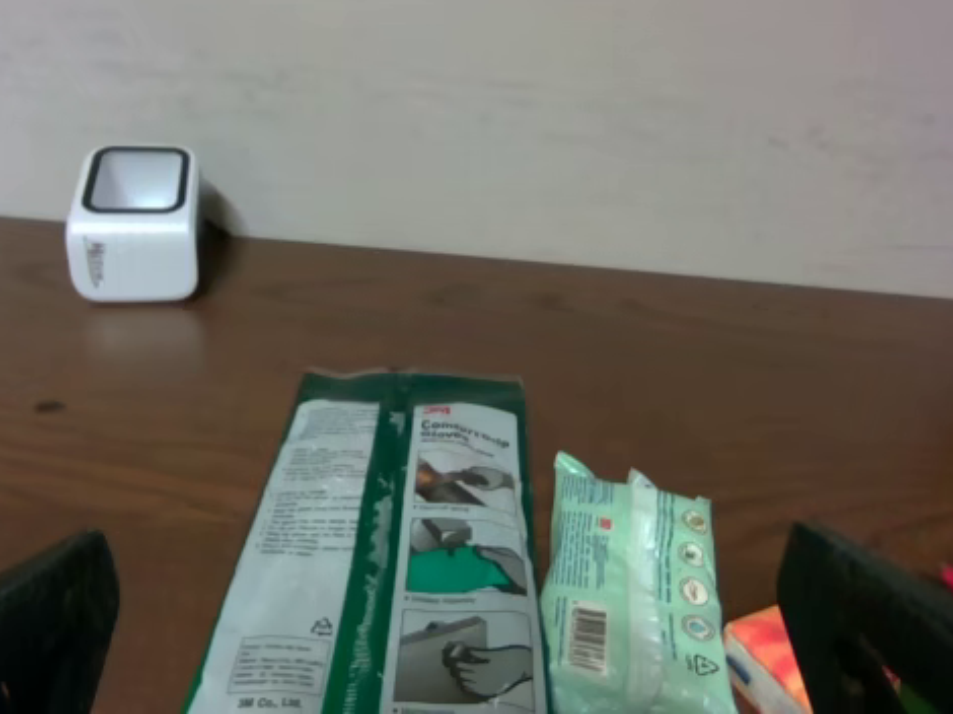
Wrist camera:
**Question:** Which way would a fan aimed from the white barcode scanner at the pale green packet near (631, 595) push the air, left or right as seen by the camera? Format: JSON
**Answer:** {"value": "right"}

**Question:** If this image were projected onto a thin screen and watched from in front of the screen, would the white barcode scanner appear to the left or right of the pale green packet near (631, 595)? Format: JSON
**Answer:** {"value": "left"}

